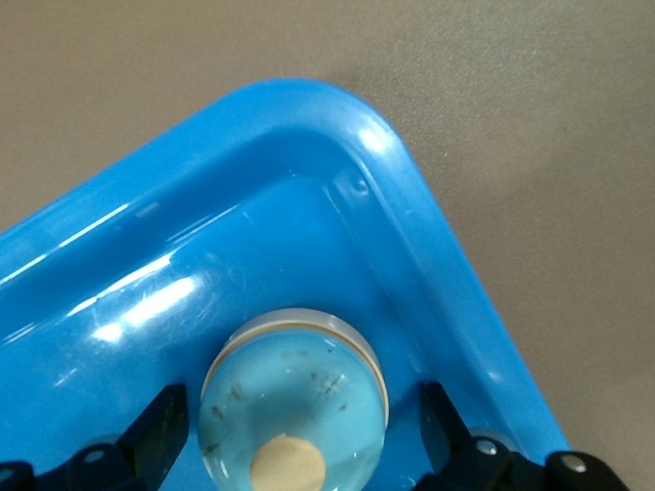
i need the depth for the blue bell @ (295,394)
around 0.113 m

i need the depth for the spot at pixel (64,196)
around 0.107 m

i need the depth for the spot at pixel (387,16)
around 0.135 m

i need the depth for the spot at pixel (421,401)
around 0.142 m

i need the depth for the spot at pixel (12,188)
around 0.140 m

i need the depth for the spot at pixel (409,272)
around 0.115 m

